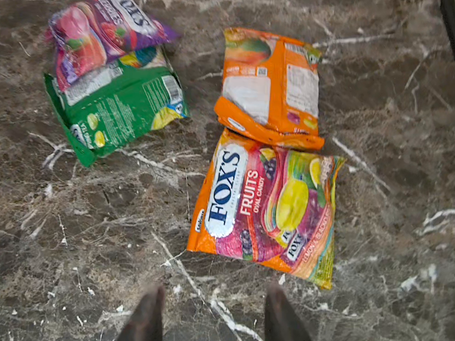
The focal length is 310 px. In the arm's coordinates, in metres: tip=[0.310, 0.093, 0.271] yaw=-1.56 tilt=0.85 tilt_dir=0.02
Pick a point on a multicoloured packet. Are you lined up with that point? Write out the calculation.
Multicoloured packet: at (263, 214)
Where the gripper would land, going straight down: (214, 275)
Offset right in the picture ~ 0.052 m
Offset up in the picture ~ 0.054 m
Picture right, in the arm's axes = (cos(yaw), sin(yaw)) = (cos(-1.56), sin(-1.56)) = (0.011, -1.000)
Picture up, in the arm's axes = (-sin(yaw), cos(yaw)) = (1.000, 0.011)
Move = offset right * picture right + offset up * picture up = 0.052 * (0.011, -1.000) + 0.054 * (1.000, 0.011) = (0.055, -0.051) m
New position = tip + move = (0.310, 0.093) + (0.055, -0.051) = (0.365, 0.042) m
Length of the move = sqrt(0.055**2 + (-0.051)**2) = 0.075 m
Lined up (within 0.02 m)? 0.075 >= 0.02, so no
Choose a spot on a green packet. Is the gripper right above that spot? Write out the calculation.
Green packet: at (123, 102)
Where the gripper would land, going straight down: (214, 275)
Offset right in the picture ~ -0.103 m
Offset up in the picture ~ 0.174 m
Picture right, in the arm's axes = (cos(yaw), sin(yaw)) = (cos(-1.56), sin(-1.56)) = (0.011, -1.000)
Picture up, in the arm's axes = (-sin(yaw), cos(yaw)) = (1.000, 0.011)
Move = offset right * picture right + offset up * picture up = -0.103 * (0.011, -1.000) + 0.174 * (1.000, 0.011) = (0.173, 0.105) m
New position = tip + move = (0.310, 0.093) + (0.173, 0.105) = (0.483, 0.198) m
Length of the move = sqrt(0.173**2 + 0.105**2) = 0.202 m
Lined up (within 0.02 m)? 0.202 >= 0.02, so no
